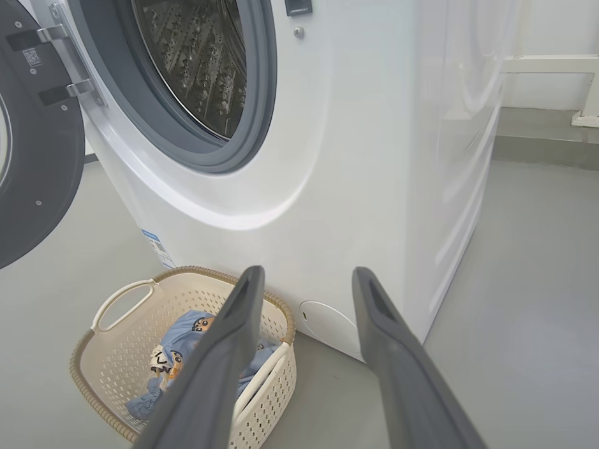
Relative to the camera, is the spot at pixel (512, 92) farther off than the spot at pixel (113, 76)? -> yep
Relative to the camera, is the spot at pixel (147, 230) farther off than the spot at pixel (104, 37)? -> yep
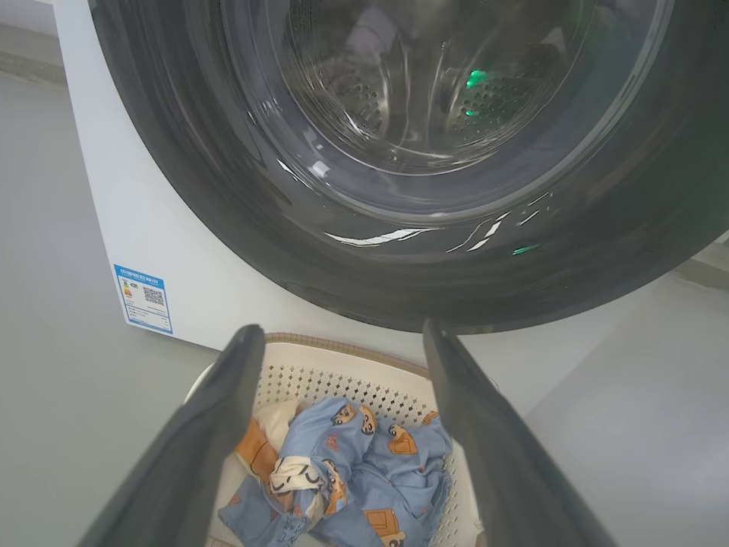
Relative to the camera, is the spot at pixel (74, 387) farther off than the spot at pixel (342, 286)? -> yep
Relative to the camera, is the spot at pixel (595, 438) farther off than the spot at pixel (553, 56)? -> yep
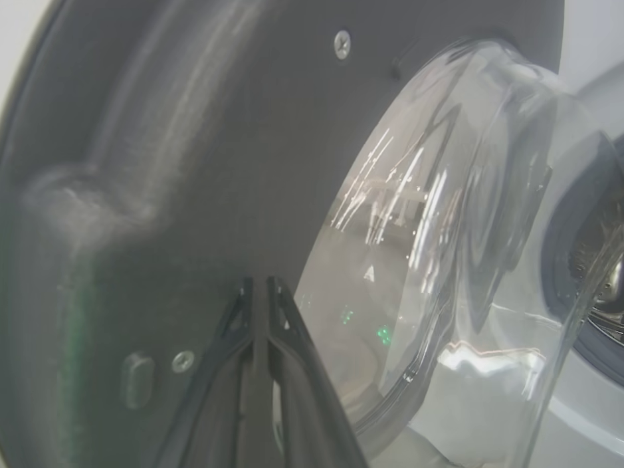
Relative to the camera, is the spot at pixel (617, 399) farther off than the spot at pixel (617, 70)? -> yep
Relative to the camera, is the spot at pixel (597, 416) farther off than the spot at pixel (607, 44)? -> yep
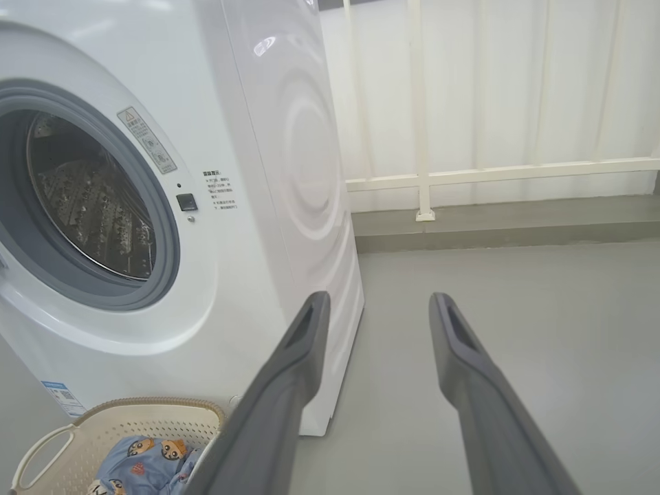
Relative to the camera, is the spot at pixel (632, 108) farther off than the spot at pixel (298, 351)? -> yep
Relative to the camera, is the spot at pixel (507, 205) farther off than the spot at pixel (461, 27)? -> yep
